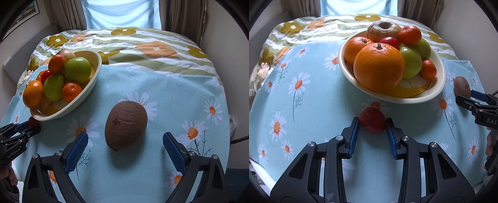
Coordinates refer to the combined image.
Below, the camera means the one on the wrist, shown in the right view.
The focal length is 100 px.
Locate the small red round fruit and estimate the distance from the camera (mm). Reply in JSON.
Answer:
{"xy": [372, 120], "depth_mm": 106}

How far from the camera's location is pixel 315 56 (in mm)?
189

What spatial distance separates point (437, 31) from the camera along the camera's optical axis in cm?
83.8

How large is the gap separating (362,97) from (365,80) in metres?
0.05

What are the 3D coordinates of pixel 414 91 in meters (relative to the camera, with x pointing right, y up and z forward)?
(0.068, 0.006, 0.145)

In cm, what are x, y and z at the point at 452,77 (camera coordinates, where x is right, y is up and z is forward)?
(20.3, 4.5, 18.0)

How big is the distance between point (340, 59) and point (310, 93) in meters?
0.08

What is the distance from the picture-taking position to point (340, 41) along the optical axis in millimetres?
219

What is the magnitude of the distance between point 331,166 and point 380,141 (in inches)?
3.27

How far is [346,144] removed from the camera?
2.77 inches

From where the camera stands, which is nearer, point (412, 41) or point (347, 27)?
point (412, 41)

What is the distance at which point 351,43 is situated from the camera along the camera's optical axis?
12.9 centimetres

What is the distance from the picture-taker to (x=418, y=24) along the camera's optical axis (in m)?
0.77

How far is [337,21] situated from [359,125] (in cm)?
97.8

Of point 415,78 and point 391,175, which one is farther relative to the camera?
point 415,78

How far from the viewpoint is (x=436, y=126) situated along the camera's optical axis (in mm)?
125

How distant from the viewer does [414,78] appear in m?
0.16

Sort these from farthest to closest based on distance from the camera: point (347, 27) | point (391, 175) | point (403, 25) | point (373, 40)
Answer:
point (403, 25) > point (347, 27) > point (373, 40) > point (391, 175)
